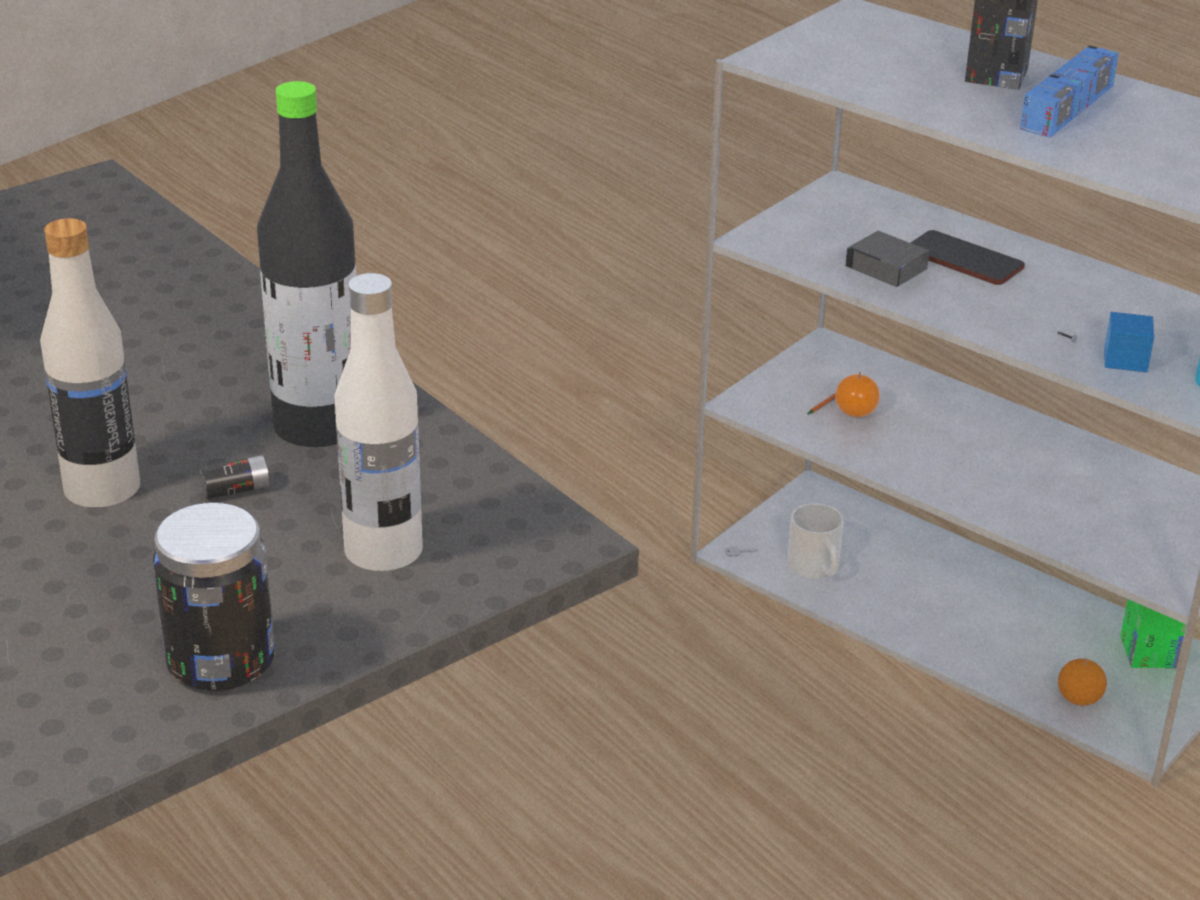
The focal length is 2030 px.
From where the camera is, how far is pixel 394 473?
1495 millimetres

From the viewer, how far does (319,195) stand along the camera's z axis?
62.02 inches

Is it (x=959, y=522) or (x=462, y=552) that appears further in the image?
(x=959, y=522)

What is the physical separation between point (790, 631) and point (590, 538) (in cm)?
140.1

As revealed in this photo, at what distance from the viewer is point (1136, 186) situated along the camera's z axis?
234.4 centimetres

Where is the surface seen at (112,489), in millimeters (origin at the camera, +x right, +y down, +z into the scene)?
(-384, 31, 1598)

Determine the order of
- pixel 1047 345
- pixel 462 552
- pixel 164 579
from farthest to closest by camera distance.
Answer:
pixel 1047 345 > pixel 462 552 > pixel 164 579

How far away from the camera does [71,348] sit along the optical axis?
1525mm

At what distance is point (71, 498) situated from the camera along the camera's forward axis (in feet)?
5.269

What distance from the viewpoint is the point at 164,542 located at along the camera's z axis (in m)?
1.372

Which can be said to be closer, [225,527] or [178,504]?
[225,527]

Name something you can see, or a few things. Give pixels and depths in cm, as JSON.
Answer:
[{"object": "jar", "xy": [213, 596], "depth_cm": 136.7}]

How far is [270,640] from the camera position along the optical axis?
1428mm

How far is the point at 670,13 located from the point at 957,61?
2.381 meters

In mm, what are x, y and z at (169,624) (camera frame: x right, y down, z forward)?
(-295, 120, 1393)

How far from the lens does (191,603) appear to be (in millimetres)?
1371

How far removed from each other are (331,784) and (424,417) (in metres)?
1.061

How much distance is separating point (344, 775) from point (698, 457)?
702 millimetres
